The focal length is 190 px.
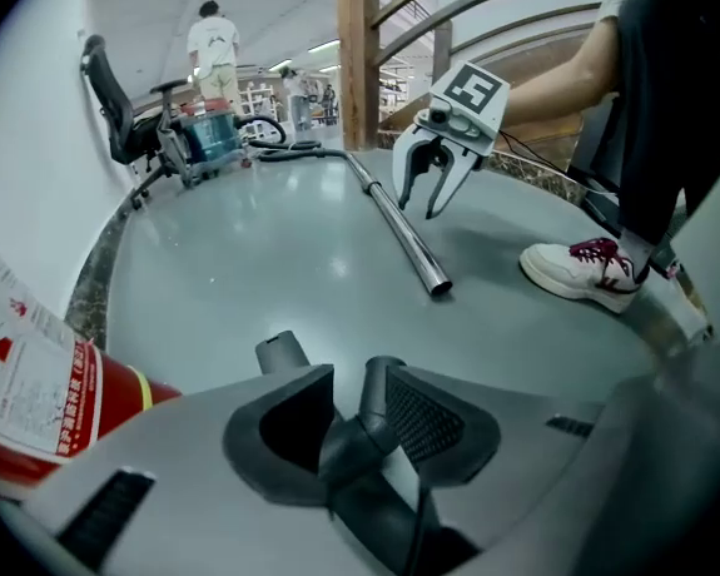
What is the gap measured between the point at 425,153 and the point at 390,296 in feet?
0.68

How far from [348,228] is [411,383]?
33.7 cm

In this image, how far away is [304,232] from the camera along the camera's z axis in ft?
1.21

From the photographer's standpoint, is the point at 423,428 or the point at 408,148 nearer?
the point at 423,428

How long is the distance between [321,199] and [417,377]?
500mm

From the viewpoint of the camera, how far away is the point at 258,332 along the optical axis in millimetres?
221

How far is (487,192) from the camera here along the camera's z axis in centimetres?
52.7

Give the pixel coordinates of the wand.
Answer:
(398,233)

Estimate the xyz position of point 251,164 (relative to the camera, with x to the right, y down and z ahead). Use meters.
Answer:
(-0.629, -0.703, 0.867)

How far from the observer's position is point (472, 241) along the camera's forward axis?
34.2 cm

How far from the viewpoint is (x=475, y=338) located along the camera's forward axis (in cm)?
21.0

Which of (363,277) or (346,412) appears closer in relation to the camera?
(346,412)

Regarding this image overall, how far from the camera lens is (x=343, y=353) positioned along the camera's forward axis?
0.20m

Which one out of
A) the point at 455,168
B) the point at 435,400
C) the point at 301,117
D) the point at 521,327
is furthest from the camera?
the point at 301,117

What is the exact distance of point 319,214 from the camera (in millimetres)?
417

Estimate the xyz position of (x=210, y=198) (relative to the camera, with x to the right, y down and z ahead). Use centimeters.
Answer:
(-58.2, -34.2, 57.4)

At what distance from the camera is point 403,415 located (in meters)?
0.09

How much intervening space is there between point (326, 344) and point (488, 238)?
38.2 cm
